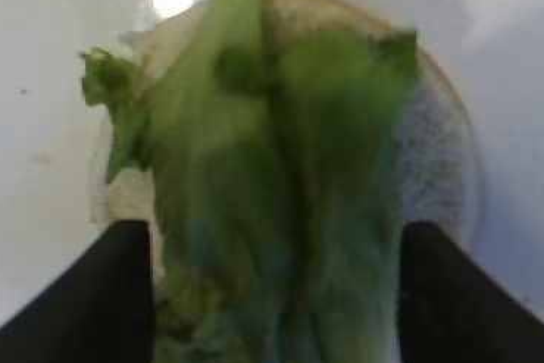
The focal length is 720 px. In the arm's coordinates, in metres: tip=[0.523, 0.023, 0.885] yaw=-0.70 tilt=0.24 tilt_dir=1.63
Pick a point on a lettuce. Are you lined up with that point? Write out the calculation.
Lettuce: at (274, 191)
Spot straight below the gripper: (285, 252)
Offset right in the image: about -0.003 m
Offset up in the image: about 0.010 m
Image right, in the arm's axes = (cos(yaw), sin(yaw)) = (cos(-0.70), sin(-0.70)) = (0.765, -0.644)
Image up, in the arm's axes = (-sin(yaw), cos(yaw)) = (0.644, 0.765)
Move = offset right * image right + offset up * image up = -0.003 * (0.765, -0.644) + 0.010 * (0.644, 0.765) = (0.004, 0.010) m
Target = tip + move = (0.523, 0.023) + (0.004, 0.010) = (0.527, 0.033) m
Distance to move = sqrt(0.004^2 + 0.010^2) = 0.011 m
Lined up (within 0.02 m)? 0.011 < 0.02, so yes
